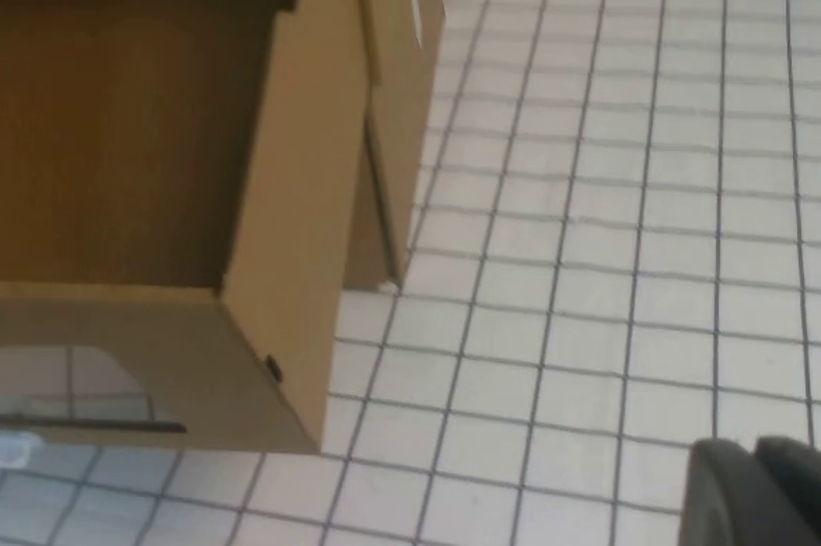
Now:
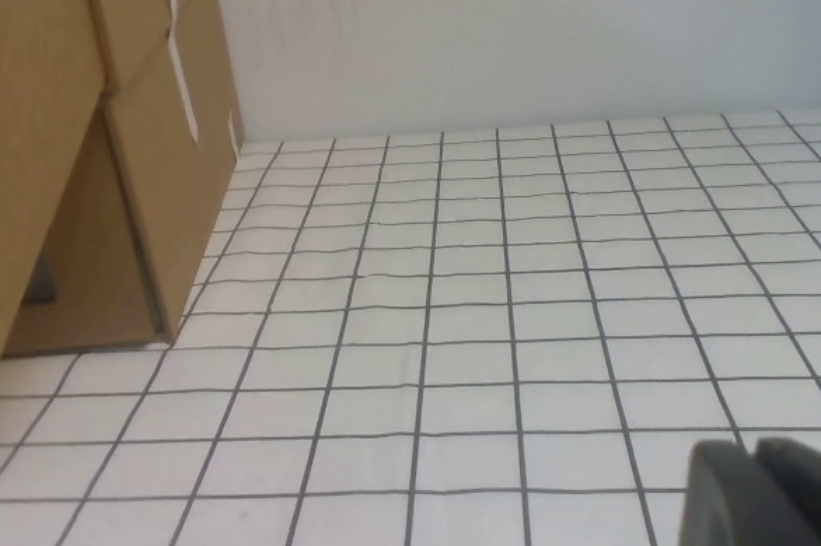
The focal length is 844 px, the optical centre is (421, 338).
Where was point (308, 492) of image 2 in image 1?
[529, 484]
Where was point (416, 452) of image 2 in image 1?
[623, 456]
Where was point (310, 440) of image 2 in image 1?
[529, 426]
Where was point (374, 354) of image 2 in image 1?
[586, 328]
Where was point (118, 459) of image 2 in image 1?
[369, 420]
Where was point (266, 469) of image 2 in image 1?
[492, 453]
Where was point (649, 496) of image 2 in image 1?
out of view
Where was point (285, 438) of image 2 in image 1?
[507, 420]
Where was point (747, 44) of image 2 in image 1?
out of view
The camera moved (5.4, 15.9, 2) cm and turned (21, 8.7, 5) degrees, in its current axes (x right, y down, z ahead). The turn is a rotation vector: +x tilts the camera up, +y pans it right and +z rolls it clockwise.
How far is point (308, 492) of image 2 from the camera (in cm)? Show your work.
In image 1: (529, 484)
Lens distortion: small
Corrected for the turn = (529, 484) rotated by (-21, -8.7, -5) degrees = (434, 832)
Parallax in y = 832 - 492 = 340 px
Pixels from centre = 832 - 338 = 494 px
Depth = (focal length * move down - pixels from centre * move ahead) / parallax = (844 * 15.9 - 494 * 2) / 340 = (13419.6 - 988) / 340 = 12431.6 / 340 = 36.6 cm
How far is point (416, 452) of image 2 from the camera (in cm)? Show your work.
In image 1: (623, 456)
Lens distortion: small
Corrected for the turn = (623, 456) rotated by (-21, -8.7, -5) degrees = (532, 781)
Parallax in y = 781 - 452 = 329 px
Pixels from centre = 781 - 338 = 443 px
Depth = (focal length * move down - pixels from centre * move ahead) / parallax = (844 * 15.9 - 443 * 2) / 329 = (13419.6 - 886) / 329 = 12533.6 / 329 = 38.1 cm
